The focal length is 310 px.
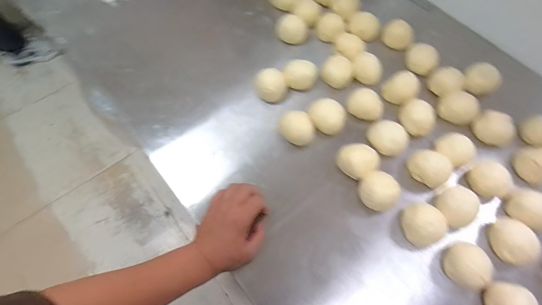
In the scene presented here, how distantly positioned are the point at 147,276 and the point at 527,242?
1.648 ft

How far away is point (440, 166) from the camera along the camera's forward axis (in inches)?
18.86

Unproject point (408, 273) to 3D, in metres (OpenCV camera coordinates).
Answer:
(0.202, 0.177, 0.452)

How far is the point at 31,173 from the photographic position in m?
1.436

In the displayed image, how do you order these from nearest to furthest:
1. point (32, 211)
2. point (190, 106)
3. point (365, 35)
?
point (190, 106)
point (365, 35)
point (32, 211)

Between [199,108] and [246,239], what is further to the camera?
[199,108]

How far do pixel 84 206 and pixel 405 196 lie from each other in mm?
1380

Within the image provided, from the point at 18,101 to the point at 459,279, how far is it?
6.338ft

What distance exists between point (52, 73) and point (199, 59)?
4.707ft

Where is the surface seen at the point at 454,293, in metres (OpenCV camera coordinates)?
(0.254, 0.195, 0.425)

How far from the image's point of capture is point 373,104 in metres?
0.544

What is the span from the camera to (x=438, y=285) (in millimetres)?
439

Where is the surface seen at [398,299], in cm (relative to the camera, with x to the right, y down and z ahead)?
(18.0, 20.8, 43.6)

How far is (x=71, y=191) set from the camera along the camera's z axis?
1408 millimetres

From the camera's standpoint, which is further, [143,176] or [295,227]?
[143,176]

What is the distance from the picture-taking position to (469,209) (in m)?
0.452

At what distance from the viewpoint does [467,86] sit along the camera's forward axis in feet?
1.938

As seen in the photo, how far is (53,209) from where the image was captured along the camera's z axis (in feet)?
4.489

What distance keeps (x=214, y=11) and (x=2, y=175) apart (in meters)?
1.411

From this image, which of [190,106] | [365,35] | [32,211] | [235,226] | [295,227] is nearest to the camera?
[235,226]

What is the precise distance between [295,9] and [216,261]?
0.530m

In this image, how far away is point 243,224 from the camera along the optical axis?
0.425 metres

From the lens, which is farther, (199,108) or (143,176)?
(143,176)
